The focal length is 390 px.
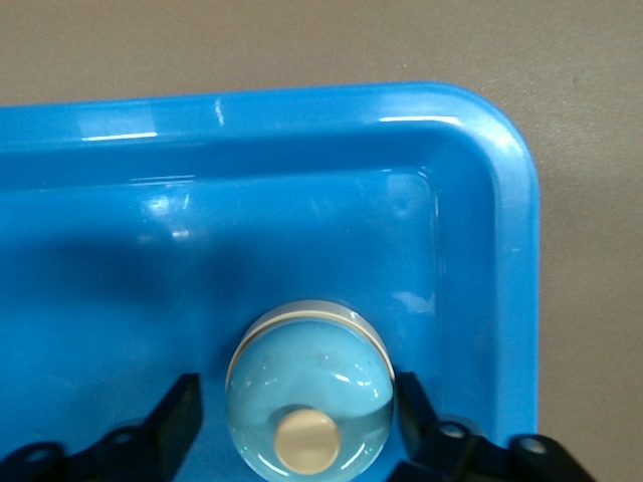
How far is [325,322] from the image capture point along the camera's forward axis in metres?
0.136

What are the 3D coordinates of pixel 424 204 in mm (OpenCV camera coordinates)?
(38, -14, 147)

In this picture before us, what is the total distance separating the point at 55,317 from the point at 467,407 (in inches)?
6.42

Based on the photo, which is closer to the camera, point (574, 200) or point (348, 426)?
point (348, 426)

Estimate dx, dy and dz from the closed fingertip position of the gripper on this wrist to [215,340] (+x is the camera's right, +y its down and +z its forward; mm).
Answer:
(-32, -20, -9)

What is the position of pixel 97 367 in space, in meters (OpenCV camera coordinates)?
(-0.092, 0.051, 0.156)

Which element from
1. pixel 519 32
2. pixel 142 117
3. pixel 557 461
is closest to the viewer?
pixel 557 461

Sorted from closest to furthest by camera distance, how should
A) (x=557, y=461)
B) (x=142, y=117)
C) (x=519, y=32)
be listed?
1. (x=557, y=461)
2. (x=142, y=117)
3. (x=519, y=32)

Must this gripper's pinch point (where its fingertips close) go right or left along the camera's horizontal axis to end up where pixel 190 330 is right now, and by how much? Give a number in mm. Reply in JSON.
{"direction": "left", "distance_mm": 42}

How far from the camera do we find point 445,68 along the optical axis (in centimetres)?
14.6

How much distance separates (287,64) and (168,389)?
5.40 inches

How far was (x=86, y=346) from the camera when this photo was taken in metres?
0.155

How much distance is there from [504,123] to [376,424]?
10.2cm

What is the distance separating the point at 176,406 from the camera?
0.128m

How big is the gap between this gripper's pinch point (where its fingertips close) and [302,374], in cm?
4.5

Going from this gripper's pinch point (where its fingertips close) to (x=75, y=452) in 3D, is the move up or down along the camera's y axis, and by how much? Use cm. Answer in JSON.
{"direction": "down", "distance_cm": 2.8}

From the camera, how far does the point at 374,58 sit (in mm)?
147

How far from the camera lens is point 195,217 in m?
0.149

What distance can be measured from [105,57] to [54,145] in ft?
0.172

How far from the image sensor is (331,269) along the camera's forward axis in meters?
0.151

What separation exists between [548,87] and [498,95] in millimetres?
19

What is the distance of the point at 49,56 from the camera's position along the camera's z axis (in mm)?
148

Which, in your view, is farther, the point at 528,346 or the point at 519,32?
the point at 519,32

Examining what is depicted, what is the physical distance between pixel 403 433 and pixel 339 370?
4.0 cm

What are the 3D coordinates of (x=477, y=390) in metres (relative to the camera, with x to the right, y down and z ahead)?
(0.054, 0.052, 0.135)

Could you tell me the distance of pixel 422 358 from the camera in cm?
15.4

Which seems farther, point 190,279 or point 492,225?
point 190,279
